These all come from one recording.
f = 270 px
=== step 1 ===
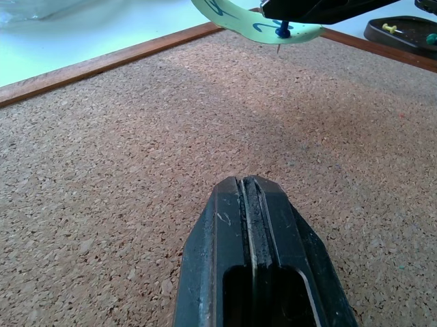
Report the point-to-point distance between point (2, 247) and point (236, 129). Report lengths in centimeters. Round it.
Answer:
roughly 11 cm
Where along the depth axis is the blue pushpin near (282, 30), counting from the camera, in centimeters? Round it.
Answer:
roughly 14 cm
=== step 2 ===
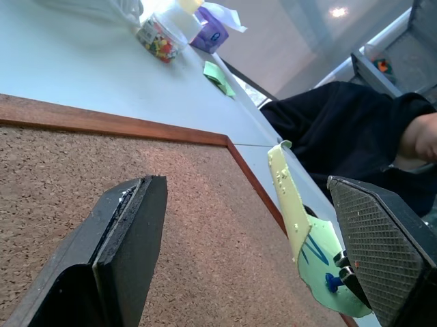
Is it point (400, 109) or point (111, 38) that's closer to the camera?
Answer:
point (111, 38)
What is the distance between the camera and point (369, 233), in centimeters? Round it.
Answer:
roughly 8 cm
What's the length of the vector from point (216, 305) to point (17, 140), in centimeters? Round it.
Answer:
roughly 13 cm
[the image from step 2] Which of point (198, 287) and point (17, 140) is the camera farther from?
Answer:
point (198, 287)
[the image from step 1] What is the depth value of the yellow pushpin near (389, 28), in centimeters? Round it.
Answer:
roughly 27 cm
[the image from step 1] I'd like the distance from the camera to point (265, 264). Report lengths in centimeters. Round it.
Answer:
roughly 6 cm
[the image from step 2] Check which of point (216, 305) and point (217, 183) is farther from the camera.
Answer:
point (217, 183)
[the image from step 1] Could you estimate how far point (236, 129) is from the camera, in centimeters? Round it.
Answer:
roughly 14 cm
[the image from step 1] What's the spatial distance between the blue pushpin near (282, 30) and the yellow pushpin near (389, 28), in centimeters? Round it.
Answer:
roughly 21 cm
